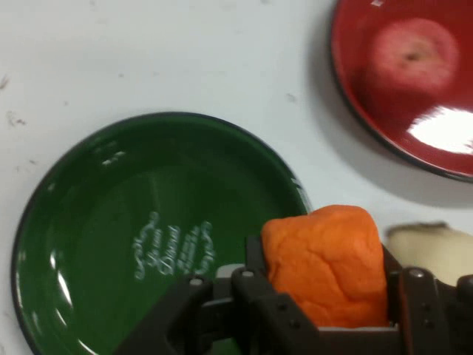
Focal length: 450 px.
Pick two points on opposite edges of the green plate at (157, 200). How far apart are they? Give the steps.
Real span ~ 21.3 cm
Edge pixels: (14, 303), (255, 138)
Apparent span = sqrt((255 - 14)**2 + (303 - 138)**2) = 292 px
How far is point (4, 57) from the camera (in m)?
0.409
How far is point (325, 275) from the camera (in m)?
0.150
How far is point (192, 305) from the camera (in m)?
0.122
